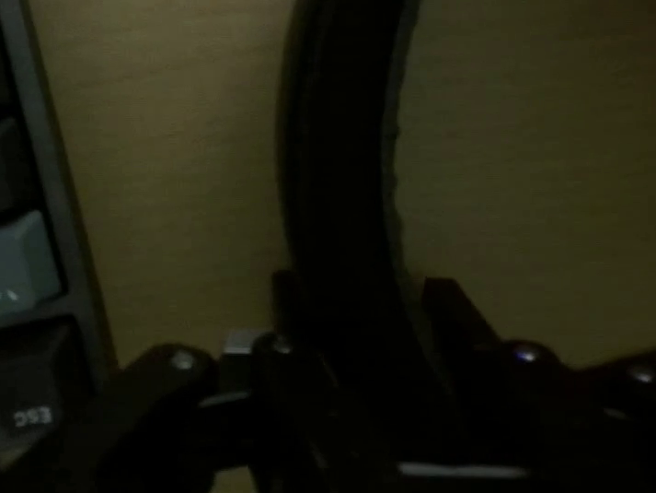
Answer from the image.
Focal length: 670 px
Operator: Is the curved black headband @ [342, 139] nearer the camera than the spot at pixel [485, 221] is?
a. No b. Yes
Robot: b
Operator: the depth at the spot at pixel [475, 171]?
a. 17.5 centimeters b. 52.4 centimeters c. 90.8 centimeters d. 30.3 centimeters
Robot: a
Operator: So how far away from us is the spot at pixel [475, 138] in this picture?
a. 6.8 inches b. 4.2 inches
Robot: a
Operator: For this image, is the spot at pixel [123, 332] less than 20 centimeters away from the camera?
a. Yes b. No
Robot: a
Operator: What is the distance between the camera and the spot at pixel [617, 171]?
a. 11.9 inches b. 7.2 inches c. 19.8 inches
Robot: b
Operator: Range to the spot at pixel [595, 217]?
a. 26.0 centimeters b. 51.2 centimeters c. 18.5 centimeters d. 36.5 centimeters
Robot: c
